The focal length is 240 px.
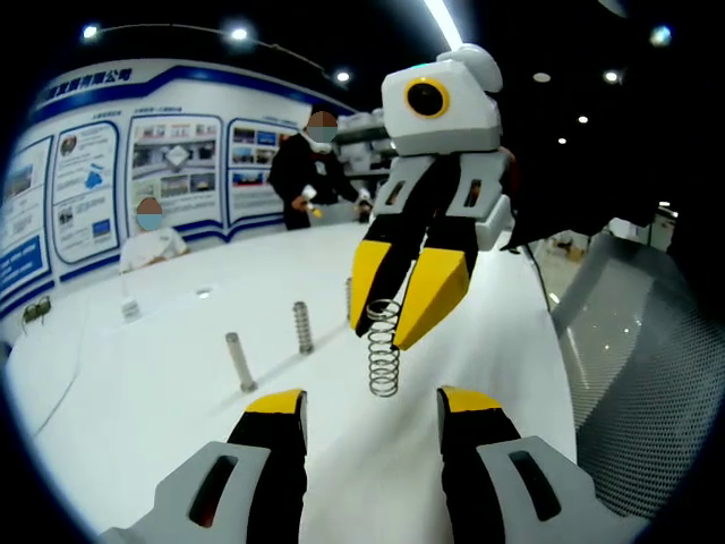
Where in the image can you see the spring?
(384, 368)

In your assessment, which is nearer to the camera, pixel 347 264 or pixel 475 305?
pixel 475 305

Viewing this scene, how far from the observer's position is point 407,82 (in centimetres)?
10.4

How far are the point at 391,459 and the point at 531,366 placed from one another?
18.0 cm

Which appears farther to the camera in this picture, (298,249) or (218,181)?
(218,181)

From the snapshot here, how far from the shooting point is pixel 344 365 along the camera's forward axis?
230 millimetres

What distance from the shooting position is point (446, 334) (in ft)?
0.919

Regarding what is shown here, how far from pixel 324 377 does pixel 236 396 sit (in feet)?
0.286

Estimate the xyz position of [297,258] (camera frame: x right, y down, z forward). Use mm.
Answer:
(-198, -55, 658)

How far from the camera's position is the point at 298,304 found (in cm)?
23.2

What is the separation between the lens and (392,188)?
0.485 ft

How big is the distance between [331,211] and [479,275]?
113.7 centimetres

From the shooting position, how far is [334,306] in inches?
14.33

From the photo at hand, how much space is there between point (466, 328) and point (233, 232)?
236.3cm

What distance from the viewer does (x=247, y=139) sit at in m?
1.916

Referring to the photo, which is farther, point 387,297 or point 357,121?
point 357,121

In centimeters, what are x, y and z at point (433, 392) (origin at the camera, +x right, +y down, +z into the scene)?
(5.8, 10.0, 18.9)

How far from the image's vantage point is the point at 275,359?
0.233 metres
